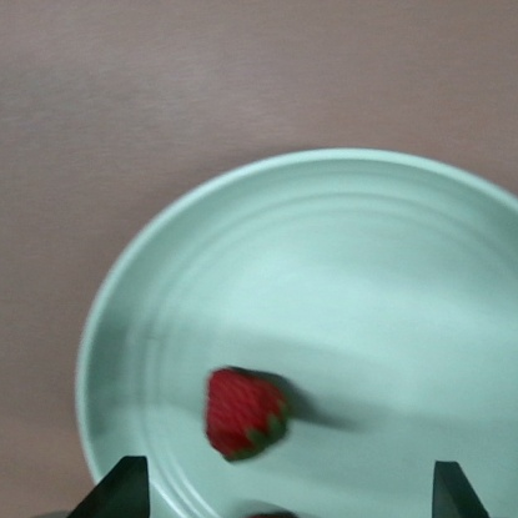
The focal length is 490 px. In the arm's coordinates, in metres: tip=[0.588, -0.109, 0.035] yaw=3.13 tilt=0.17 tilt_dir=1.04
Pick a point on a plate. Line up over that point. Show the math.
Plate: at (417, 301)
Spot straight below the gripper: (304, 434)
Error right in the image ≈ 0.044 m
Error up in the image ≈ 0.057 m
Image right, in the arm's axes = (cos(yaw), sin(yaw)) = (cos(3.13), sin(3.13)) = (-1.000, 0.012)
Image up, in the arm's axes = (-sin(yaw), cos(yaw)) = (-0.012, -1.000)
Move = error right · image right + error up · image up = 0.044 · (-1.000, 0.012) + 0.057 · (-0.012, -1.000) = (-0.045, -0.056) m
New position = tip + move = (0.588, -0.109) + (-0.045, -0.056) = (0.543, -0.165) m
Distance to move = √((-0.045)² + (-0.056)²) = 0.072 m
Lined up before the move (within 0.02 m)? 0.072 ≥ 0.02, so no
